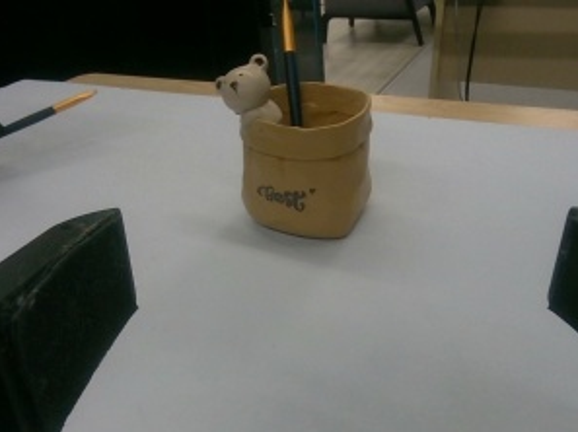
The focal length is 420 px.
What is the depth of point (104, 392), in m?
0.194
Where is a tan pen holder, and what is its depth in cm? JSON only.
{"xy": [306, 180], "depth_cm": 24.1}
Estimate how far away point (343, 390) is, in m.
0.183
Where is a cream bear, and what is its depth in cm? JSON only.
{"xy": [244, 86], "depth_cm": 22.5}
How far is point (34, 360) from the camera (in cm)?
6.0
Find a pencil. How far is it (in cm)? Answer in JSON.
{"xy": [43, 113], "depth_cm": 38.8}
